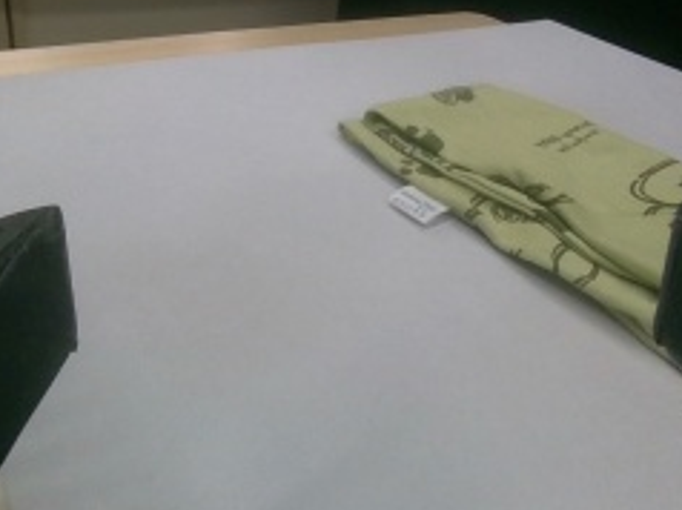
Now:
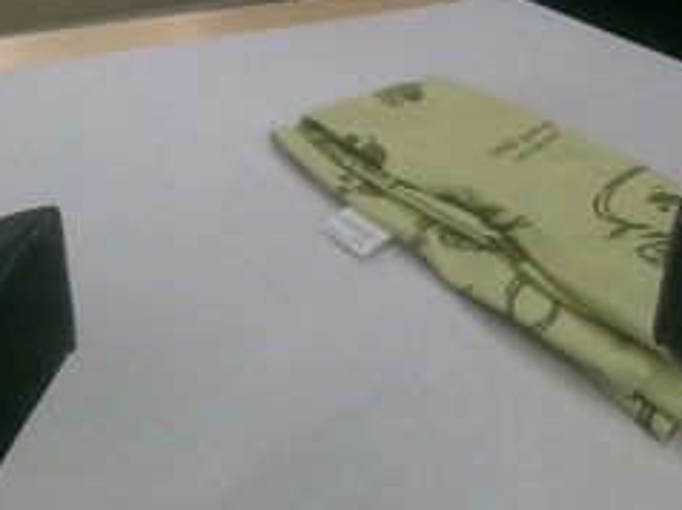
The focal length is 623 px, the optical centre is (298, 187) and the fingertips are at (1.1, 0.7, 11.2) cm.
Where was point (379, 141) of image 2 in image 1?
[436, 133]
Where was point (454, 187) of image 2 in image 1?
[504, 169]
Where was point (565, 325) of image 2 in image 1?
[605, 281]
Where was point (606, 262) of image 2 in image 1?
[640, 233]
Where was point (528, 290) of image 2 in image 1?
[571, 255]
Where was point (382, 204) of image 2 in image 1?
[440, 183]
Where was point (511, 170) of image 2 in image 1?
[555, 159]
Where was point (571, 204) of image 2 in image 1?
[610, 187]
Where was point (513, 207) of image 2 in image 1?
[557, 186]
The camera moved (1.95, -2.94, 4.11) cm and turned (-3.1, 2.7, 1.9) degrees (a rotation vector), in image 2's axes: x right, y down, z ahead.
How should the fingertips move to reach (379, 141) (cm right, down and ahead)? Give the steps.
In image 1: (436, 133)
Lens distortion: small
Without the rotation = (436, 133) rotated by (3.1, -2.7, -1.9) degrees = (404, 95)
Parallax in y = 95 − 141 = -46 px
Pixels from centre = 95 − 187 = -92 px
Depth = (focal length × move down − pixels from centre × move ahead) / parallax = (623 × (-2.94) − (-92) × 4.11) / (-46) = (-1831.62 − (-378.12)) / (-46) = -1453.5 / (-46) = 31.6 cm
Right of the camera = (x − centre x) × depth / focal length = (379 − 298) × 31.6 / 623 = 4.1 cm
Down from the camera = (y − centre y) × depth / focal length = (141 − 187) × 31.6 / 623 = -2.3 cm
Offset = (right, down, depth) − fingertips = (4.1, -2.3, 31.6) − (1.1, 0.7, 11.2) = (3.0, -3.0, 20.4) cm
Would the fingertips close on that exact spot? no
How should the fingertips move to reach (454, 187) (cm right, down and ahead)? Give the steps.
In image 1: (504, 169)
Lens distortion: small
Without the rotation = (504, 169) rotated by (3.1, -2.7, -1.9) degrees = (471, 129)
Parallax in y = 129 − 187 = -58 px
Pixels from centre = 129 − 187 = -58 px
Depth = (focal length × move down − pixels from centre × move ahead) / parallax = (623 × (-2.94) − (-58) × 4.11) / (-58) = (-1831.62 − (-238.38)) / (-58) = -1593.24 / (-58) = 27.5 cm
Right of the camera = (x − centre x) × depth / focal length = (454 − 298) × 27.5 / 623 = 6.9 cm
Down from the camera = (y − centre y) × depth / focal length = (187 − 187) × 27.5 / 623 = 0.0 cm
Offset = (right, down, depth) − fingertips = (6.9, 0.0, 27.5) − (1.1, 0.7, 11.2) = (5.8, -0.7, 16.3) cm
Would the fingertips close on that exact spot? no
